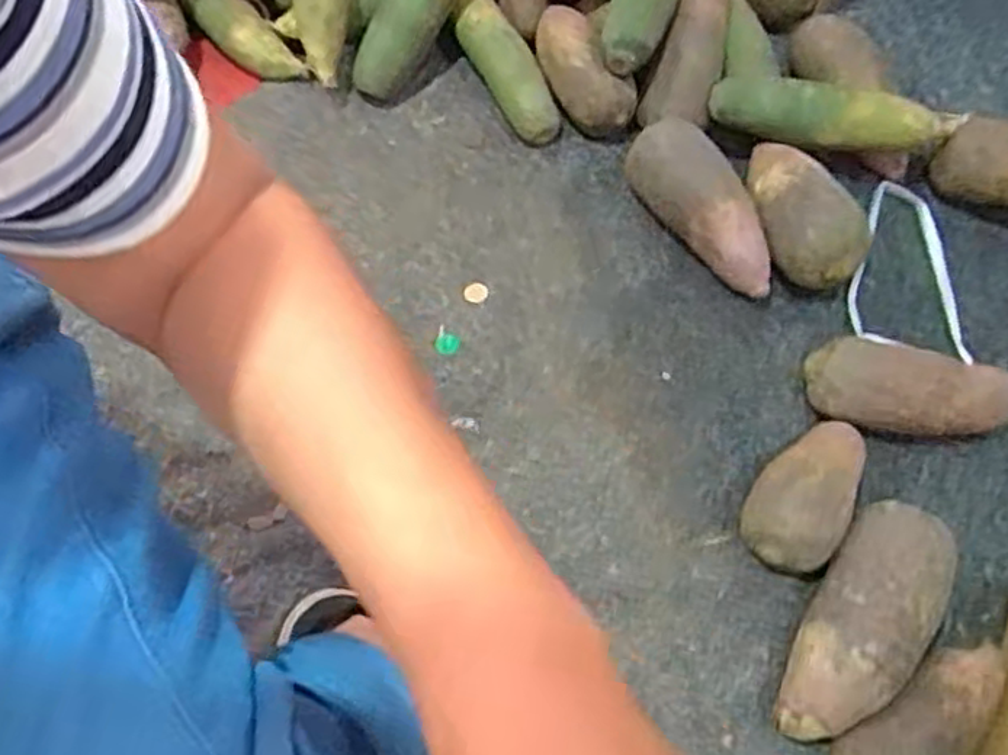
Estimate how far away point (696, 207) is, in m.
0.717
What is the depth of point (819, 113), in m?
0.739
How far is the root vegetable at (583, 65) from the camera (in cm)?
78.2
